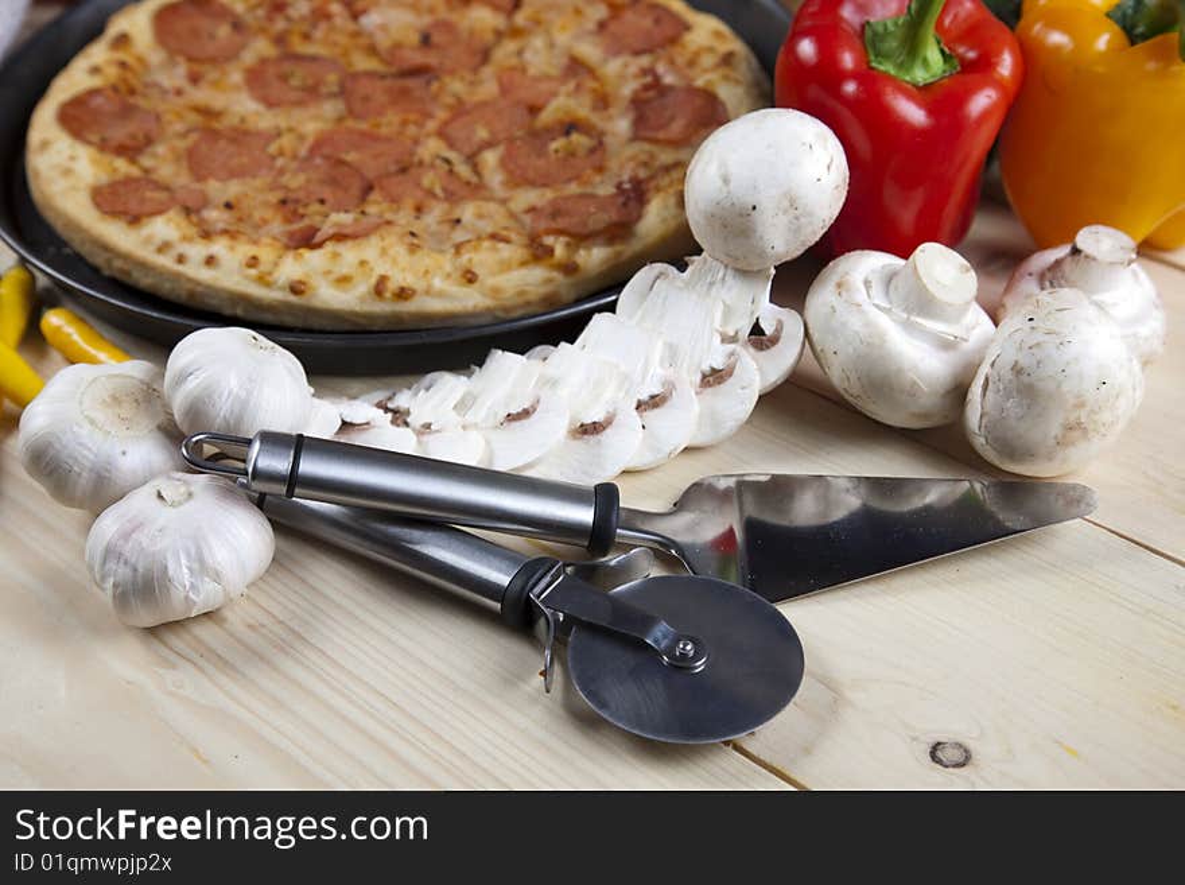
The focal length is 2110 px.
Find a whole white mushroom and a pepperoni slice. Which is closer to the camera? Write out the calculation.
Whole white mushroom: at (1052, 387), depth: about 58.8 cm
Pepperoni slice: at (589, 213), depth: about 66.8 cm
Comparison: 58.8 < 66.8
Closer: whole white mushroom
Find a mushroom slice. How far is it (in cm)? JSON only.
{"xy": [702, 357], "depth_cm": 61.9}
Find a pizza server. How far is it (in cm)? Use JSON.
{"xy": [694, 532], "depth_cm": 58.4}
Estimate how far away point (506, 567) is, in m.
0.56
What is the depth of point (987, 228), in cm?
74.4
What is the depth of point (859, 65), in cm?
66.5
